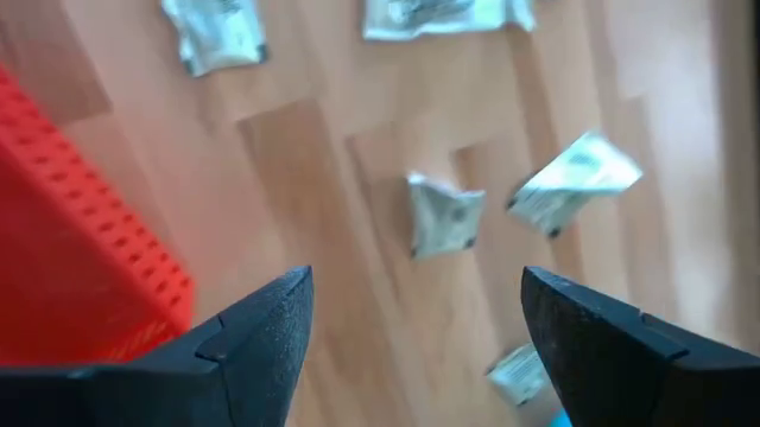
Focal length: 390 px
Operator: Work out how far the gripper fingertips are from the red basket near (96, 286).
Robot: 147 mm
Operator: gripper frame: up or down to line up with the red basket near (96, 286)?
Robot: down
